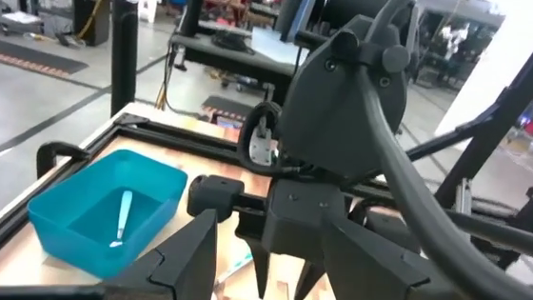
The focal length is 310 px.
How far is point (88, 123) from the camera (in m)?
2.354
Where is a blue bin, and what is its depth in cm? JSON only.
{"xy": [72, 210], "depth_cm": 45.4}
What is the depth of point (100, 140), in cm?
63.0
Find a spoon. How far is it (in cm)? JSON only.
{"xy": [128, 194], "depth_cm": 52.2}
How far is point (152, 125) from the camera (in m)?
0.726
